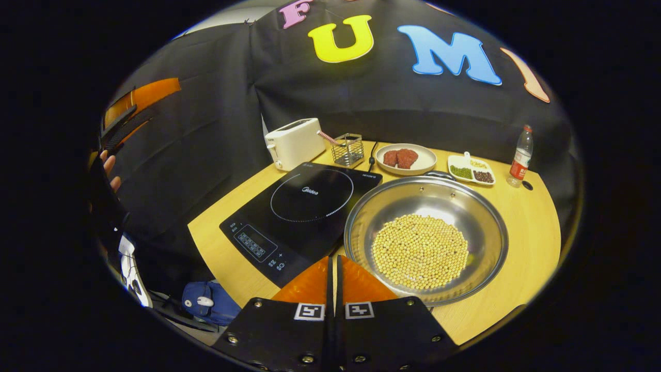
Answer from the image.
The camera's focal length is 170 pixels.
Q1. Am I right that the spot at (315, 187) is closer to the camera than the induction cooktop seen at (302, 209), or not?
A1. No.

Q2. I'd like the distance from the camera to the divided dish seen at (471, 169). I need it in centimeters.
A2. 38.4 cm or so.

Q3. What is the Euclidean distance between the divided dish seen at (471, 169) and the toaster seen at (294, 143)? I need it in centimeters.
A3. 60.3 cm or so.

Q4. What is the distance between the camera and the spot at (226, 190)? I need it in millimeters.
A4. Estimated at 971 mm.

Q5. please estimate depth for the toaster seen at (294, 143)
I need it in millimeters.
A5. Depth: 549 mm.

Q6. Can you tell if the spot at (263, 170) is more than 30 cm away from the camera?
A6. Yes.

